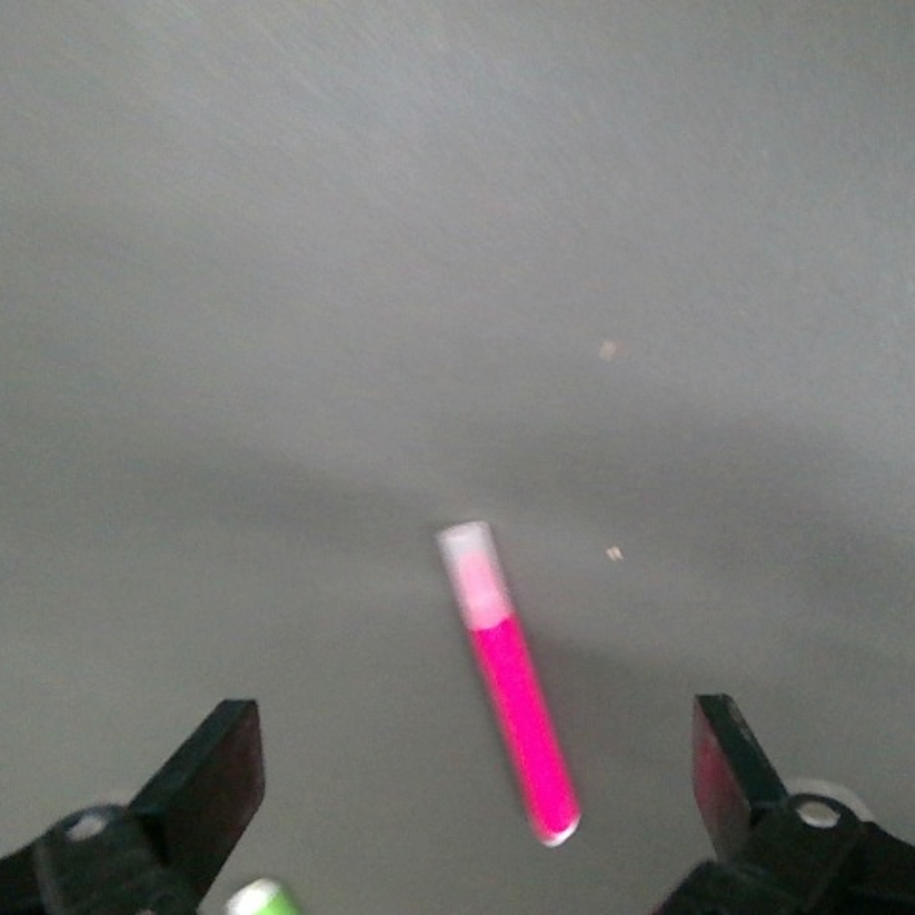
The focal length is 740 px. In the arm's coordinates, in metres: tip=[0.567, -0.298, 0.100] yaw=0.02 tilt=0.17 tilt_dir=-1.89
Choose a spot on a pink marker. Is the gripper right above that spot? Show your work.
Pink marker: pixel (467, 548)
Going straight down, the gripper lands at: (514, 564)
Offset right in the picture ≈ -0.016 m
Offset up in the picture ≈ 0.008 m
Picture right, in the arm's axes = (cos(yaw), sin(yaw)) = (cos(0.02), sin(0.02)) = (1.000, 0.020)
Picture up, in the arm's axes = (-sin(yaw), cos(yaw)) = (-0.020, 1.000)
Move = offset right · picture right + offset up · picture up = -0.016 · (1.000, 0.020) + 0.008 · (-0.020, 1.000) = (-0.016, 0.008) m
New position = tip + move = (0.567, -0.298) + (-0.016, 0.008) = (0.551, -0.290) m
Distance to move = √((-0.016)² + 0.008²) = 0.018 m
Lined up (within 0.02 m)? 0.018 < 0.02, so yes
